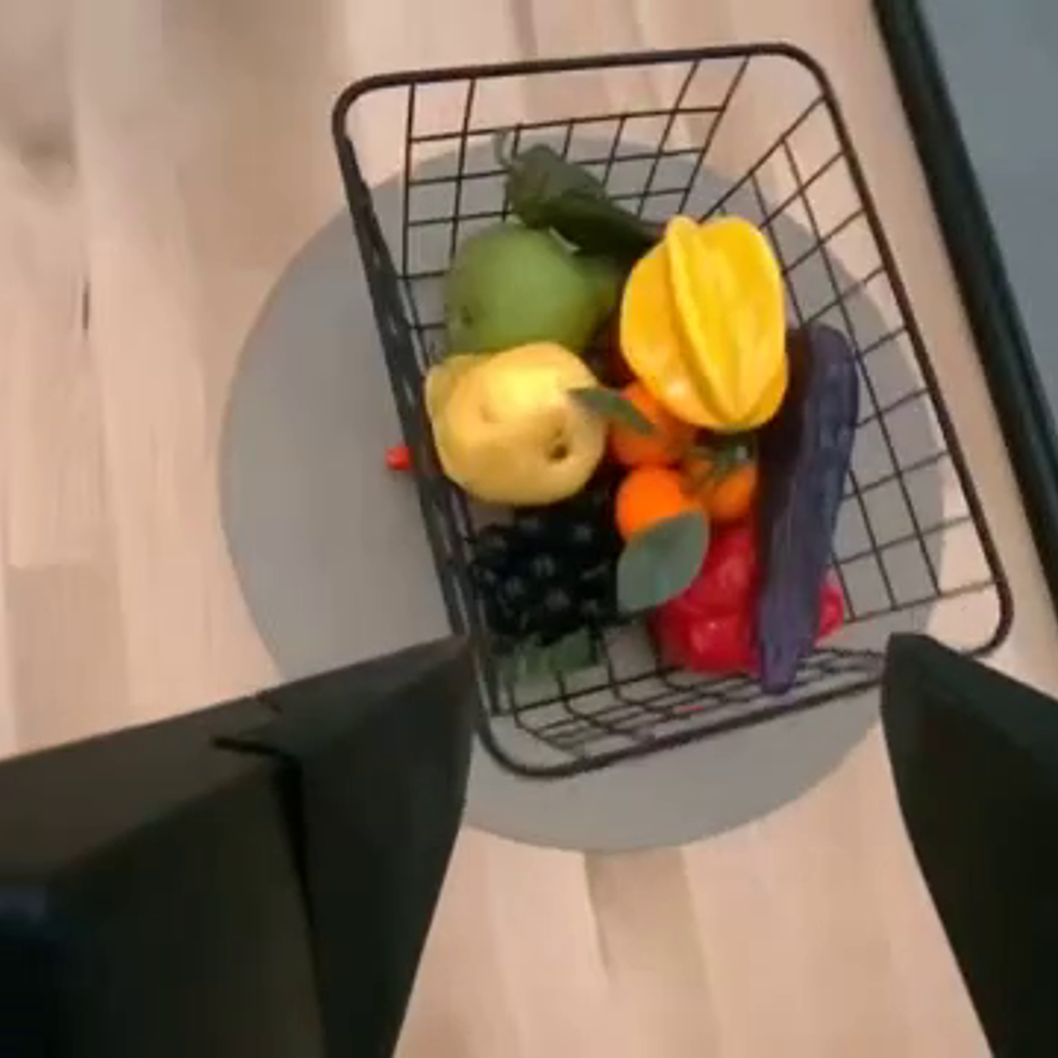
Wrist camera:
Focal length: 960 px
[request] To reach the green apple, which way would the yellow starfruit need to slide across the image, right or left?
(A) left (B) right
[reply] A
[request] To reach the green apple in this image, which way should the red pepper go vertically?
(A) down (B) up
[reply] B
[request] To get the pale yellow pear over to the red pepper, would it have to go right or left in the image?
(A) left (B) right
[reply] B
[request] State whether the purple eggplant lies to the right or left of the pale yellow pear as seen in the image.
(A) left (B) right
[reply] B
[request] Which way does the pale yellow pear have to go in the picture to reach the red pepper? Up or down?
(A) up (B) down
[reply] B
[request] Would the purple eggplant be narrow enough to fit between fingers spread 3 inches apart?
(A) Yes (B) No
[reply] A
